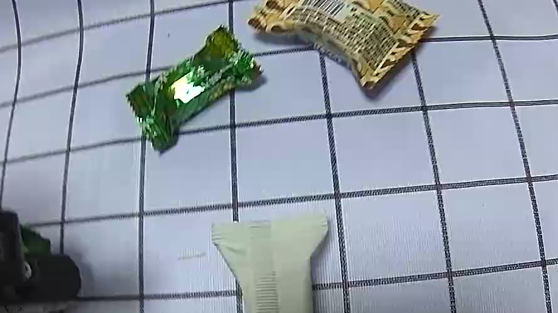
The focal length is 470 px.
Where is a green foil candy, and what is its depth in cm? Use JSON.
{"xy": [168, 101], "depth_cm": 19.4}
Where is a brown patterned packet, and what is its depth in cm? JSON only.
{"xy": [353, 21], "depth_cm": 18.4}
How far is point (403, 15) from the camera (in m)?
0.188
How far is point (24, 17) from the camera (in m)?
0.219
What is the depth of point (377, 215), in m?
0.185
